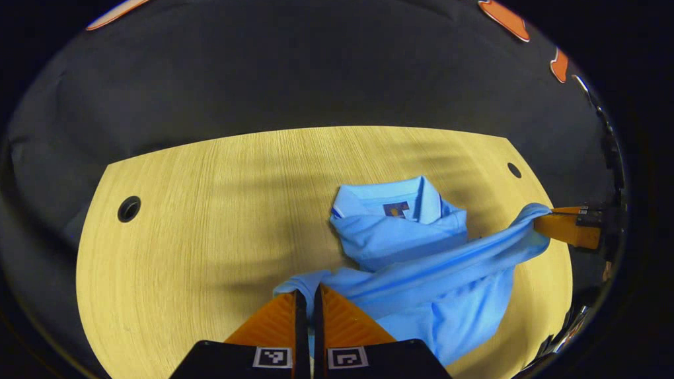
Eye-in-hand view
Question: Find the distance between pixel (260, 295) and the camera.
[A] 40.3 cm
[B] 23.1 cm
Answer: [B]

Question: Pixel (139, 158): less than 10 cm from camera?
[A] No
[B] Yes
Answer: [A]

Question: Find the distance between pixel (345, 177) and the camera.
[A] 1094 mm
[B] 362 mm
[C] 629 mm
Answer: [B]

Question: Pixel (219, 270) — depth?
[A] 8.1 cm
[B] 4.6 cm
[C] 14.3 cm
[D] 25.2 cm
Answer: [D]

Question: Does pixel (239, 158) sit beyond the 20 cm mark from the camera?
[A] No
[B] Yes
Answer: [B]

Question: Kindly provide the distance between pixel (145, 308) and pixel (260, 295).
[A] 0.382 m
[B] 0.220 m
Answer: [B]

